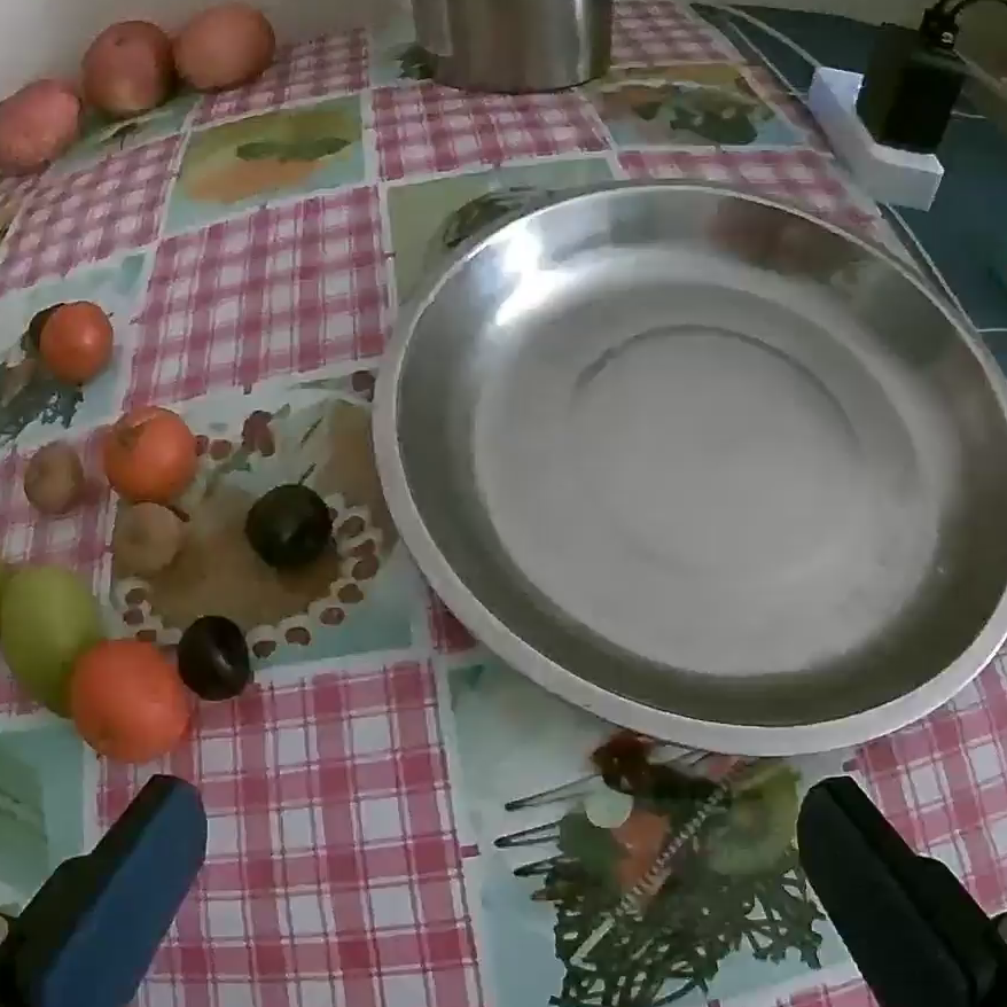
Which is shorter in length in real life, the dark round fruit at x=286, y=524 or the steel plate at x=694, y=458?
The dark round fruit.
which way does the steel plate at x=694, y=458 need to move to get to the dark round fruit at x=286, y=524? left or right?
Left.
